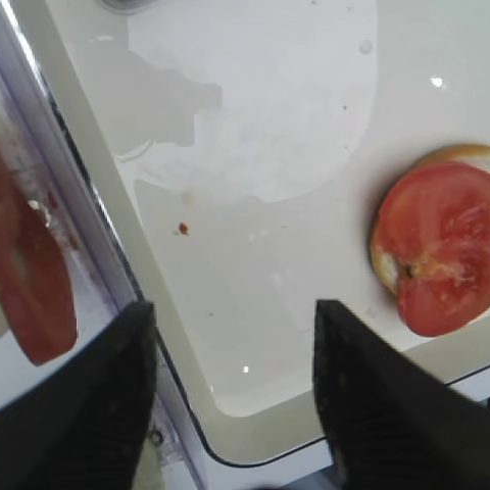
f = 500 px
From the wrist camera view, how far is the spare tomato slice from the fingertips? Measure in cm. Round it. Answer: 8
